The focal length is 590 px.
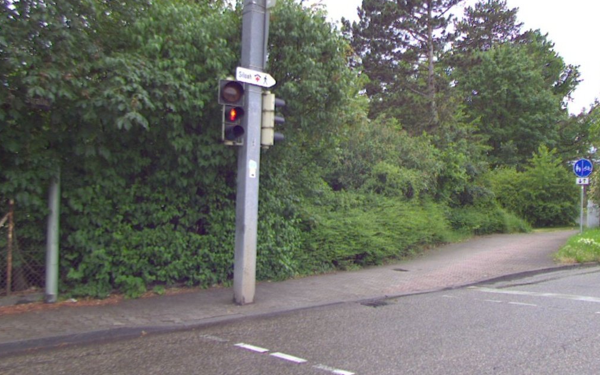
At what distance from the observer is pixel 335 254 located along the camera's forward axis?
13494 millimetres

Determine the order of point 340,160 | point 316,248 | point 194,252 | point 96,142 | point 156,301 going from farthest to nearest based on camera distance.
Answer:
point 340,160, point 316,248, point 194,252, point 96,142, point 156,301

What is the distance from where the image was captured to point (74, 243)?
904 centimetres

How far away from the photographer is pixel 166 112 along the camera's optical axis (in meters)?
9.06

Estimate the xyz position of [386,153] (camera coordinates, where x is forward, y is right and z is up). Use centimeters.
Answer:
(1913, 281, 106)

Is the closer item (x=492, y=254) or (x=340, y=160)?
(x=492, y=254)

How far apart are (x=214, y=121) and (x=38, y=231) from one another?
312 cm

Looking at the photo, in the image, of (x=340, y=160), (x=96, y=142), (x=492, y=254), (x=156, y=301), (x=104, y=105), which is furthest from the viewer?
(x=340, y=160)

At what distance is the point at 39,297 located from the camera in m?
8.77

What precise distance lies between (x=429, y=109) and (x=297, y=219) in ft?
63.4

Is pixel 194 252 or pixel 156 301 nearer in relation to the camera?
pixel 156 301

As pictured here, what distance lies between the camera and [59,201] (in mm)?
9218

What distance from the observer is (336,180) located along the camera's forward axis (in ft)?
63.8

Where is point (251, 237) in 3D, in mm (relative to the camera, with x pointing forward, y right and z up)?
(10654, -869, -868)

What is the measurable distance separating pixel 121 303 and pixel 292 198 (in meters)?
4.83

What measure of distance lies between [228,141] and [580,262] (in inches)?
431

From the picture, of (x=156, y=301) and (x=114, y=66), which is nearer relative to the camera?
(x=114, y=66)

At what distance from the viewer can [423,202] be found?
20420 mm

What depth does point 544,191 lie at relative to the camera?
36.8 meters

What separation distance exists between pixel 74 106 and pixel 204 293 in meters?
3.47

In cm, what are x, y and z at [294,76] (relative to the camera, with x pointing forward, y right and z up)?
(1089, -9, 194)

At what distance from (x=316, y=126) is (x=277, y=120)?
42.4 inches

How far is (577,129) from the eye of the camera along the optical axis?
63110mm
